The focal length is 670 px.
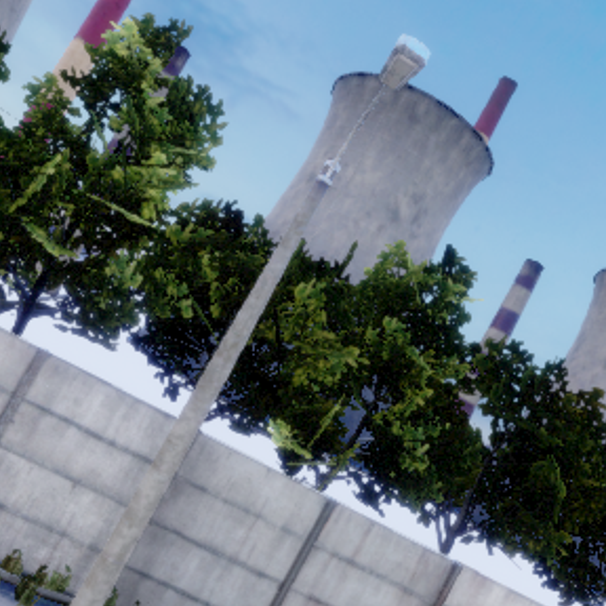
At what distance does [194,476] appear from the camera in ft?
41.3

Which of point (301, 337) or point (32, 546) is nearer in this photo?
point (32, 546)

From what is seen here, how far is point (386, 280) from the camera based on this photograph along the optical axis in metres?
17.9

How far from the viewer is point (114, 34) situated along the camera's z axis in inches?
635

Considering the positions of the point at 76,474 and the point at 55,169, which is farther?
the point at 55,169

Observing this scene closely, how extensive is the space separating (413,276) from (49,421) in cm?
926

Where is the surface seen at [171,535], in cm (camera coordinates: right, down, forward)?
(-243, 439, 1252)

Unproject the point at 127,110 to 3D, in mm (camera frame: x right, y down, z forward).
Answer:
(-3947, -4317, 15773)

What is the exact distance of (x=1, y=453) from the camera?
12133mm

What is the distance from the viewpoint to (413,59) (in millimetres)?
9410

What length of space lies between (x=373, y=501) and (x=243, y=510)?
15.2 ft

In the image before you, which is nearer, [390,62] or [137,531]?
[390,62]

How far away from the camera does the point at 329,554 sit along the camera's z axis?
13.0 meters

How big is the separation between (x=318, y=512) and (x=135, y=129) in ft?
29.7

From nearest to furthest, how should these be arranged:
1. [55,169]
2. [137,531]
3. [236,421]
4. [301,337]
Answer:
[137,531] → [55,169] → [301,337] → [236,421]

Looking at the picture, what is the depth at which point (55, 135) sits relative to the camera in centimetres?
1554

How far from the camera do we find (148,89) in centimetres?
1598

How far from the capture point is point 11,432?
12168 mm

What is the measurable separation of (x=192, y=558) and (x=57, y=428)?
348 cm

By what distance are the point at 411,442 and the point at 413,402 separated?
119cm

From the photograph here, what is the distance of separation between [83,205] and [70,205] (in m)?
0.34

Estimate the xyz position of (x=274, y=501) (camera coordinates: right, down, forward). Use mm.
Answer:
(-516, 3867, 12811)

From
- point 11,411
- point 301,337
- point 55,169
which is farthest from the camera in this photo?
point 301,337
